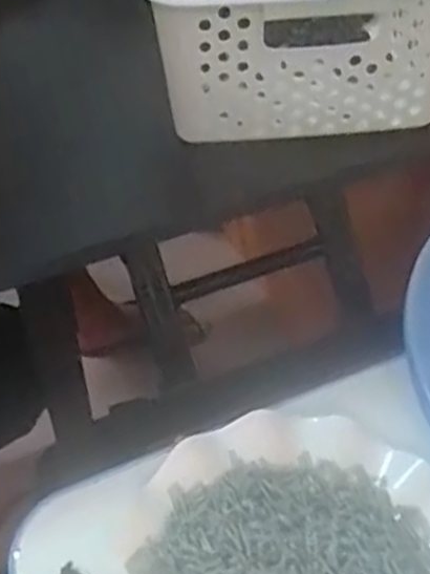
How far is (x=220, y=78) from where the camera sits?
1.502 ft

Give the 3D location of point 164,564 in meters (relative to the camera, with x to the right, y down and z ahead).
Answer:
(-0.026, 0.136, 0.395)

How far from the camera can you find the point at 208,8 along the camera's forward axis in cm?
41.9

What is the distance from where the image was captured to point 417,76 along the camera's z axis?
1.540 feet

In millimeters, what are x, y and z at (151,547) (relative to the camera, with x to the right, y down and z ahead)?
(-33, 131, 404)

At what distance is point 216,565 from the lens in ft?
1.267

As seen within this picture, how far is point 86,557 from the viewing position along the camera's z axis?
1.367ft

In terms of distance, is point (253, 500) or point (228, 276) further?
point (228, 276)

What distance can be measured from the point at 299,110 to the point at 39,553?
0.993 feet

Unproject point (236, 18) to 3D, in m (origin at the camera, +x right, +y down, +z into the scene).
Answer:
(0.013, -0.155, 0.423)

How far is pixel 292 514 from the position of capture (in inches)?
16.16

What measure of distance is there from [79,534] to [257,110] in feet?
0.893

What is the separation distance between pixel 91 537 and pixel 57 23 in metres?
0.510

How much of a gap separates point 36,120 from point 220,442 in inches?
18.50

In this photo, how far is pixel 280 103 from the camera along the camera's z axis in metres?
0.478

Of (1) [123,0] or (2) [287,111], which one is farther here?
(1) [123,0]

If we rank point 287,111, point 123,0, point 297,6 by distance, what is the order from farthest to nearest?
point 123,0 > point 287,111 > point 297,6

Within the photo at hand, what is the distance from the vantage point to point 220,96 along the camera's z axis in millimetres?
471

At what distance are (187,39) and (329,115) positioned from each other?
110mm

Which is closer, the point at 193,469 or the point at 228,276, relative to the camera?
the point at 193,469

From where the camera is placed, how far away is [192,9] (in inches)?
16.58

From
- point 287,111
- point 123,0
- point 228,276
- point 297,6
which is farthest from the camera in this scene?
point 123,0

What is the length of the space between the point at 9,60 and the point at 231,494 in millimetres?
491
